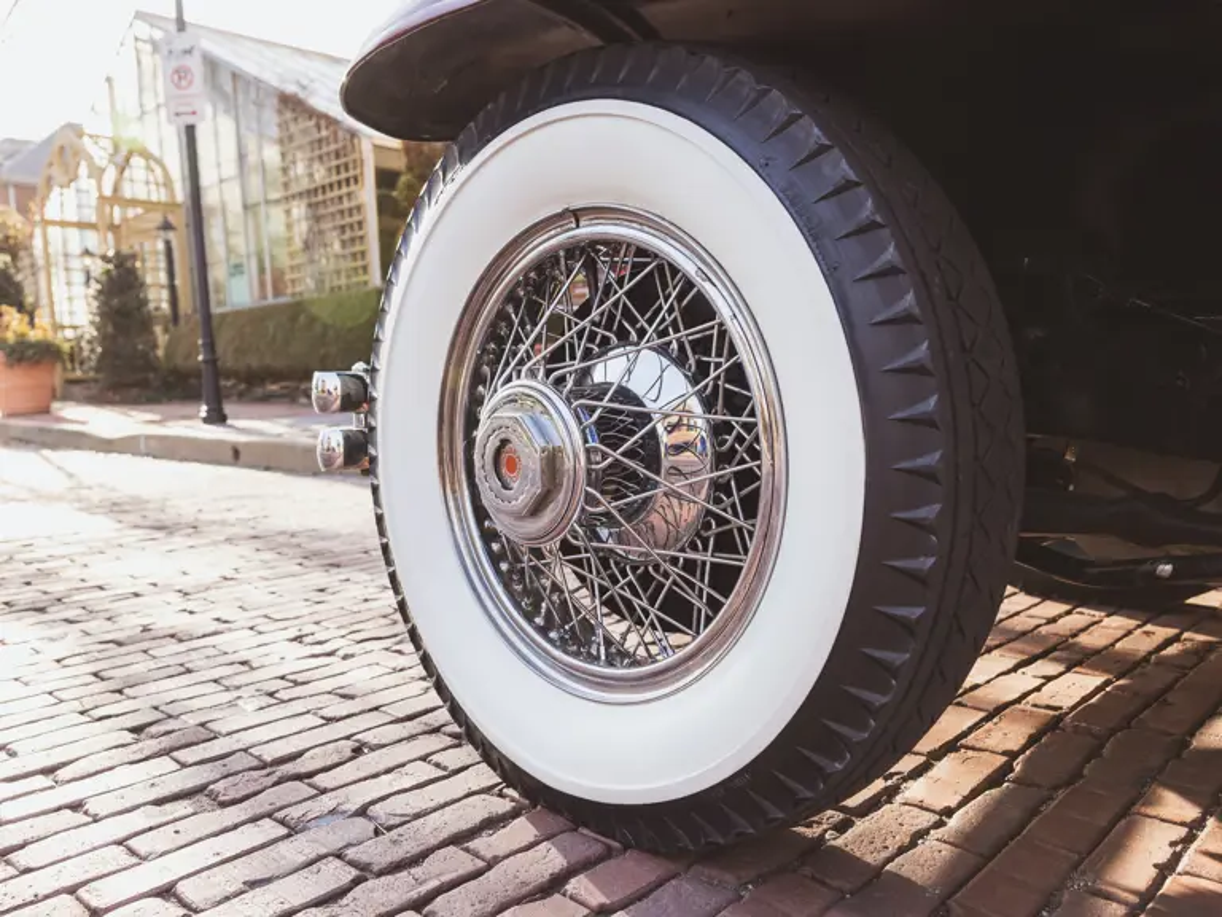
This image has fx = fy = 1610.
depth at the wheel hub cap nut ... 1.48 m
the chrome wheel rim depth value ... 1.48 m
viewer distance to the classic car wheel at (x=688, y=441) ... 1.48 m
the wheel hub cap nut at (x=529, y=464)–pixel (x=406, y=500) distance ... 0.14 m
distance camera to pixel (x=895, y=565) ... 1.38 m
